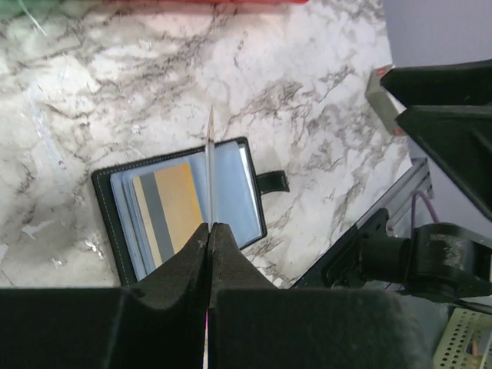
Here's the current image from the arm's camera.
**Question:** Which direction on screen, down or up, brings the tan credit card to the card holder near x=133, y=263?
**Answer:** down

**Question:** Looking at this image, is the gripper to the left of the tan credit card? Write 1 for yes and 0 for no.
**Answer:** 0

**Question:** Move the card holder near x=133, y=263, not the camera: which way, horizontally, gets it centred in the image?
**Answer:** right

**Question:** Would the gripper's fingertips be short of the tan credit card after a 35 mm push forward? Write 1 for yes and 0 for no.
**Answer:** 1

